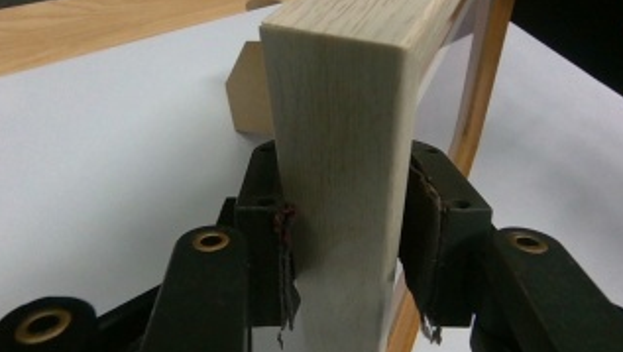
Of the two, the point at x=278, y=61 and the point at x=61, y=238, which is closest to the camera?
point at x=278, y=61
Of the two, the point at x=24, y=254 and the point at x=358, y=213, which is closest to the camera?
point at x=358, y=213
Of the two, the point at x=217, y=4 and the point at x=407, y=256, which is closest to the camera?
point at x=407, y=256
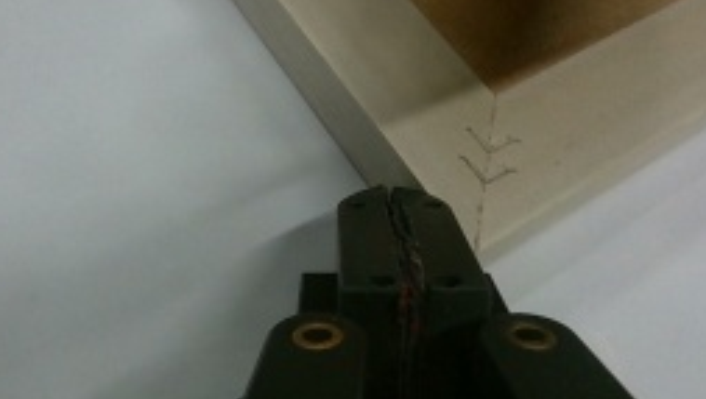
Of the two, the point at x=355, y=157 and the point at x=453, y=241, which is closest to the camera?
point at x=453, y=241
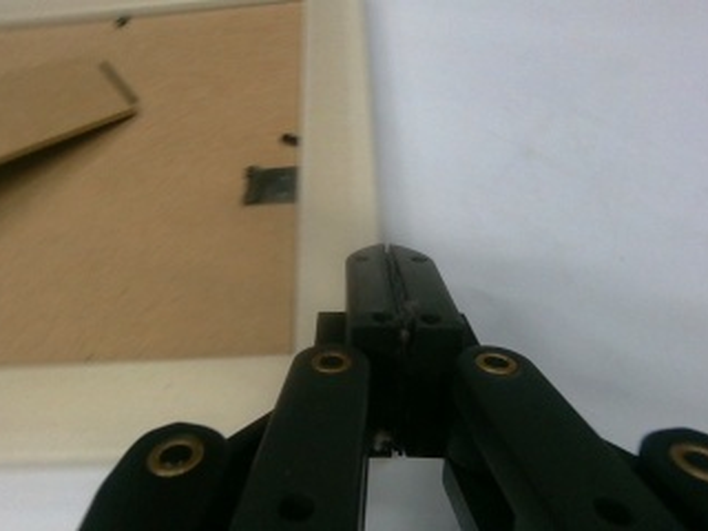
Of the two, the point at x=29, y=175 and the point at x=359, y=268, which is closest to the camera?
point at x=359, y=268
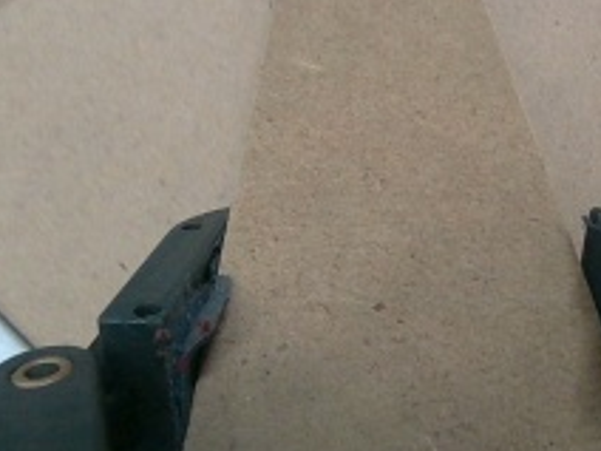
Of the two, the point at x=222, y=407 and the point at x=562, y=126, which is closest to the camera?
point at x=222, y=407
